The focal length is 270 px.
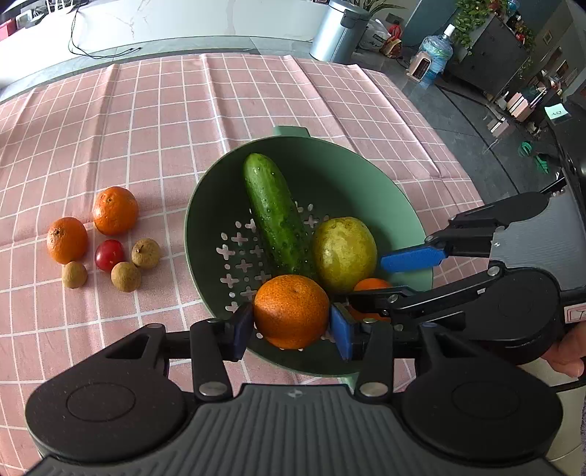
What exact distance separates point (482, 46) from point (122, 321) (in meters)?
3.025

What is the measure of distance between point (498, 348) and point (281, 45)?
1.723 m

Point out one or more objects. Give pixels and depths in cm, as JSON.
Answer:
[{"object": "pink checked tablecloth", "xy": [109, 121], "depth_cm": 27.2}, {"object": "green colander", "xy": [366, 175], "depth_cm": 24.6}, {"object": "cherry tomato", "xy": [108, 254], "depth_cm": 19.1}, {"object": "steel bin", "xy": [338, 29], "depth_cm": 110.5}, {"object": "cucumber", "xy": [275, 216], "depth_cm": 20.1}, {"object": "yellow-green pear", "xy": [344, 252], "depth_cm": 21.6}]

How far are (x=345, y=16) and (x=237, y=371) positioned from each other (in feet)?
5.087

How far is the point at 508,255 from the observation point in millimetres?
113

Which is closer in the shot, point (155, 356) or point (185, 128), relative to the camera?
point (155, 356)

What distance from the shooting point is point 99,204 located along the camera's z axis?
0.192 meters

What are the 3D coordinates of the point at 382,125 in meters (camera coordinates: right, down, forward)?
(0.151, -0.207, 0.425)

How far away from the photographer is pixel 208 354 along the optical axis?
76mm

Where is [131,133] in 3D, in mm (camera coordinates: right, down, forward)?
(-201, -137, 274)

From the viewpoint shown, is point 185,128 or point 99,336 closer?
point 99,336

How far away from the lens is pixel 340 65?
0.502 meters

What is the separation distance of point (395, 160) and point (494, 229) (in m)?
0.275

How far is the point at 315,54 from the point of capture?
1.296 m

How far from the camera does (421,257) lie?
0.183 m

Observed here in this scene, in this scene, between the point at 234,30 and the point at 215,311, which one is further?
the point at 234,30

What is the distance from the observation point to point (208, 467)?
0.118 ft

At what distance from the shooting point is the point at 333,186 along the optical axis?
0.264 m
